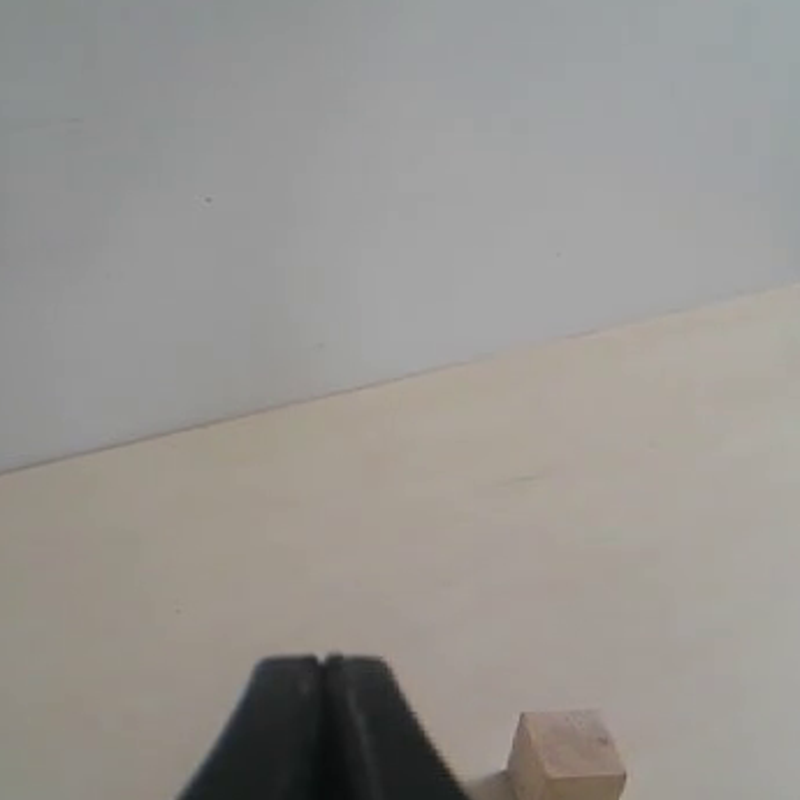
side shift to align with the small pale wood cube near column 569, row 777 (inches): right 4.2
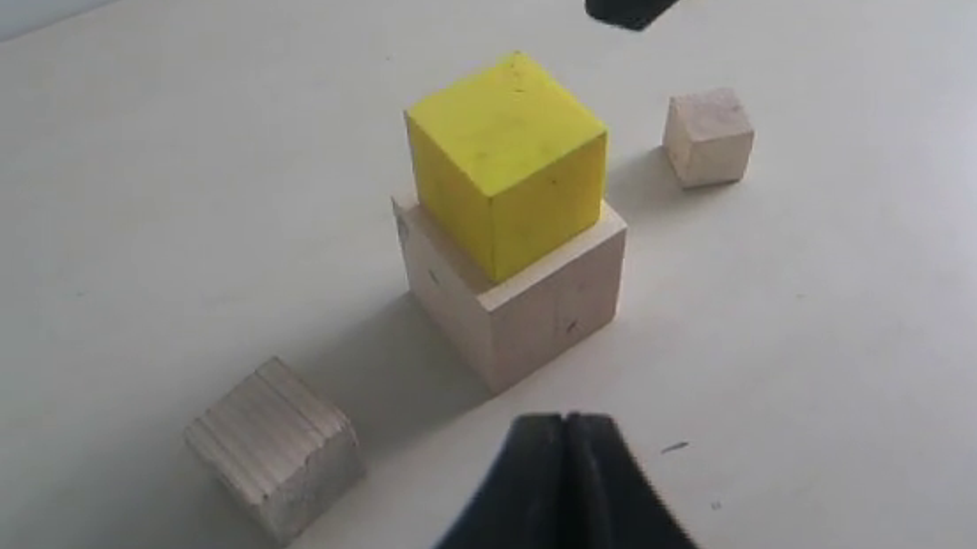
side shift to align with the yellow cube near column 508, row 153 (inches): left 0.9
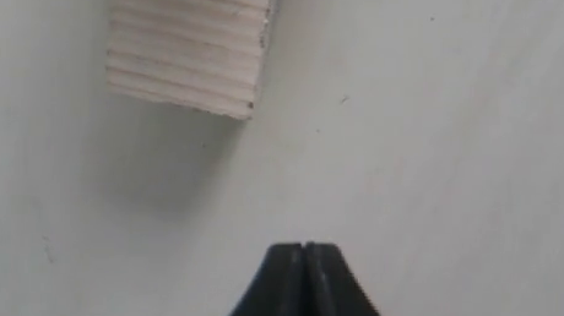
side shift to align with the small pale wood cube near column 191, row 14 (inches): left 1.5
